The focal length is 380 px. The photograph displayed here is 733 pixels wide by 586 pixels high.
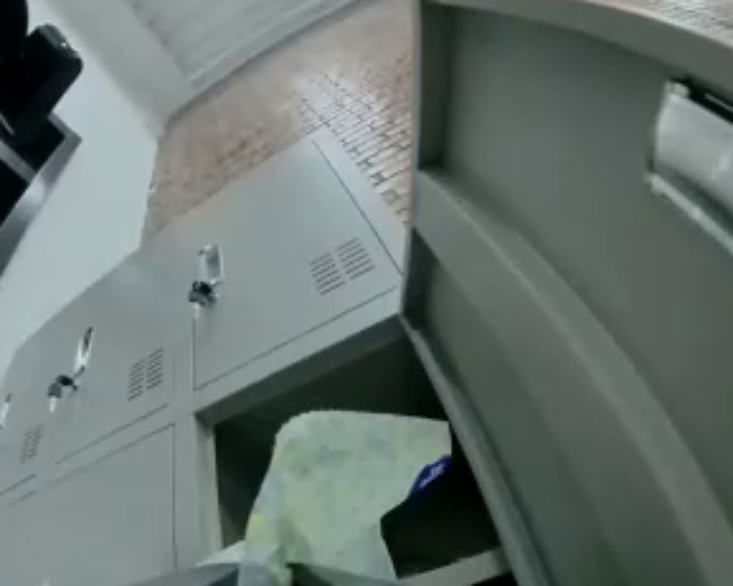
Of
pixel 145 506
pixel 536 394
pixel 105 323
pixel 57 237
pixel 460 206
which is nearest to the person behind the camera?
pixel 536 394

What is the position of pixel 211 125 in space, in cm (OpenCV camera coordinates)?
(-98.1, -116.6, 242.4)

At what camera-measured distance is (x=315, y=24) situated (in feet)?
10.468

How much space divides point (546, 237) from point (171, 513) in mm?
365

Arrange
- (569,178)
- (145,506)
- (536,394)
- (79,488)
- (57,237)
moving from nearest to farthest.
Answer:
(569,178) < (536,394) < (145,506) < (79,488) < (57,237)

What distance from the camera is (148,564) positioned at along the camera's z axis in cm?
25.6

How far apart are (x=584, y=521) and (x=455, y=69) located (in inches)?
9.42

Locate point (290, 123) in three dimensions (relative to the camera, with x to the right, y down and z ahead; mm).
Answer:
(-341, -840, 1842)

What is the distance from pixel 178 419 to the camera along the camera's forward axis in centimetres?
36.3

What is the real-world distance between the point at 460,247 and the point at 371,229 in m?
0.232

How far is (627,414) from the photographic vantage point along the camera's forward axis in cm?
12.7

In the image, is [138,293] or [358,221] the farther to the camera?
[138,293]

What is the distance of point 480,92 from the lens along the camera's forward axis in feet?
0.635

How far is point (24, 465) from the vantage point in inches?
16.07

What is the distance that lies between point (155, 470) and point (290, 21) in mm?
4067

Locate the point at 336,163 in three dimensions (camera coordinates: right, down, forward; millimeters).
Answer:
(-41, -192, 576)

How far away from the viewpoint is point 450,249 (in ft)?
0.785

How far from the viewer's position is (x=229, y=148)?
198.5 cm

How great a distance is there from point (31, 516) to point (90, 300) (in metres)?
0.447

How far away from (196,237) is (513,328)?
1.830 ft

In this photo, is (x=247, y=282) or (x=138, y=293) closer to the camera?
(x=247, y=282)

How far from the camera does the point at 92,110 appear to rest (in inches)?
80.38
